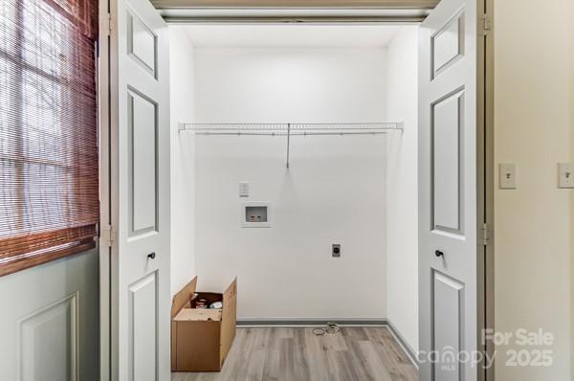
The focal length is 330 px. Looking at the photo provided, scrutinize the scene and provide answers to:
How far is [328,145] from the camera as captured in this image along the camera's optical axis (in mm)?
3135

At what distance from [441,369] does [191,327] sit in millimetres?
1581

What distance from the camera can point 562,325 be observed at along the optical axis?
4.53ft

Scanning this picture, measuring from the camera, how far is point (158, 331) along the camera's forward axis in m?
1.59

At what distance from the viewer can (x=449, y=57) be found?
4.73 ft

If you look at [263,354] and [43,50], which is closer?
[43,50]

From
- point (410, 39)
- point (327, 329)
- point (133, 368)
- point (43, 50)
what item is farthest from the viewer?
point (327, 329)

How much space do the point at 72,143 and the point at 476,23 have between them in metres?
1.58

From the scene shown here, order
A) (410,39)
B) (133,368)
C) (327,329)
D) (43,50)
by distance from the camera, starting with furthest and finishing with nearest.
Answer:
(327,329)
(410,39)
(133,368)
(43,50)

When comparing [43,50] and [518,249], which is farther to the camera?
[518,249]

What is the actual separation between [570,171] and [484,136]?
47 cm

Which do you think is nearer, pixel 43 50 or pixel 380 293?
pixel 43 50

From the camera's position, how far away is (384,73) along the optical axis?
313cm

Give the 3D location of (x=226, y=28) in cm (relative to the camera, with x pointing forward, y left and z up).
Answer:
(276, 50, 134)

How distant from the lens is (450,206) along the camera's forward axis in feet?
4.71

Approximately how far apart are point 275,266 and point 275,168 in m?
0.92

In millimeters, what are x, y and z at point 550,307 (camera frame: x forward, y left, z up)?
(1373, -1086, -483)

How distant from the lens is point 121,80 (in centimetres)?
124

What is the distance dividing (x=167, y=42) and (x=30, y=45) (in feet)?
2.47

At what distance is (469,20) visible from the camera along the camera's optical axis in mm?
1280

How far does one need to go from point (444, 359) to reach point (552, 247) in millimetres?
659

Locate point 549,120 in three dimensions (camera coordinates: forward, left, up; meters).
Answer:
(1.37, -1.08, 0.29)

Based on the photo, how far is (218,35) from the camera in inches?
114
